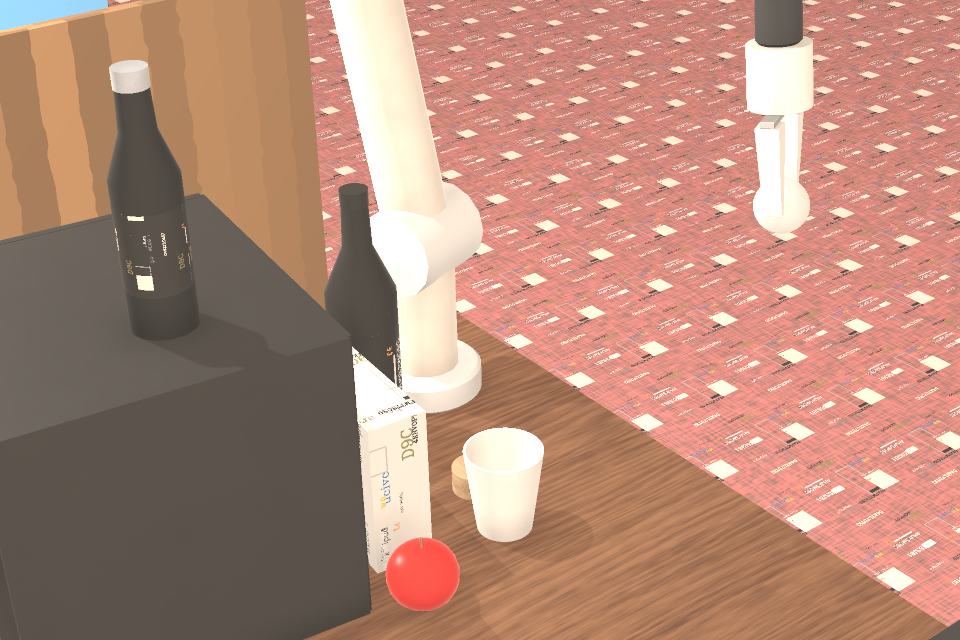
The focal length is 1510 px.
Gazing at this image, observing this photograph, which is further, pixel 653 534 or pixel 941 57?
pixel 941 57

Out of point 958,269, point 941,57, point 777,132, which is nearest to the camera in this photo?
point 777,132

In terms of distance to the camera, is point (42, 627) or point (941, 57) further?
point (941, 57)

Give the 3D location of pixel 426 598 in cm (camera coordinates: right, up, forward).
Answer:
(-4.9, -25.4, 137.7)

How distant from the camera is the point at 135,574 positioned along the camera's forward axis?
125.2 cm

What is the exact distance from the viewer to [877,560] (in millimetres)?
2462

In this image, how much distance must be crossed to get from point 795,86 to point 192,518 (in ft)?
2.089

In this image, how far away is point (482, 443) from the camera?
1509 millimetres

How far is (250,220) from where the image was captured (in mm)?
2086

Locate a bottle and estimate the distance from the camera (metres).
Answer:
(149, 215), 1.213 metres

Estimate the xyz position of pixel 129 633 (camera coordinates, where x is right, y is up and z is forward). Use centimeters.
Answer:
(-29.6, -26.5, 127.5)

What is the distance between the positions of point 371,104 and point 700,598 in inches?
23.77

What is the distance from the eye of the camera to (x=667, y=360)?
3.035 m

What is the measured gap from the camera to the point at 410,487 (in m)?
1.435

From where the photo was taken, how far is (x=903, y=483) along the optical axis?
2.648 metres

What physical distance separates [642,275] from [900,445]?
2.633 feet

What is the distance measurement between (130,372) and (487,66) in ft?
11.395

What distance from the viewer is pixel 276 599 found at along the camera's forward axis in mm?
1342
